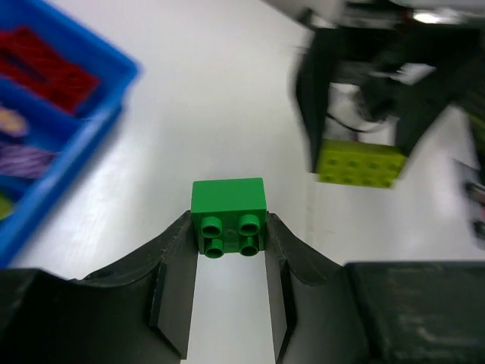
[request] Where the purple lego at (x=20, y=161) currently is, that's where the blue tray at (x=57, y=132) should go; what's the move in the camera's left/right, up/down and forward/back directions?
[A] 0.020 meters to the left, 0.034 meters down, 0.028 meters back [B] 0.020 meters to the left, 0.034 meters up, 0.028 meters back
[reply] [A]
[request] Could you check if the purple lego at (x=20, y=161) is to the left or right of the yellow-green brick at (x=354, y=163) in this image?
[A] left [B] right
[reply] [A]
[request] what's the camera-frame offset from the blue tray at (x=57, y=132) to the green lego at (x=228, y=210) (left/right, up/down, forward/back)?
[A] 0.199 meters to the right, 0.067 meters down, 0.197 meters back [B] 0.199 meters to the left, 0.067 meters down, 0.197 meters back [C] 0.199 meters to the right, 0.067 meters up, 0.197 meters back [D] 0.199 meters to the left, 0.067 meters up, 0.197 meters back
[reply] [A]
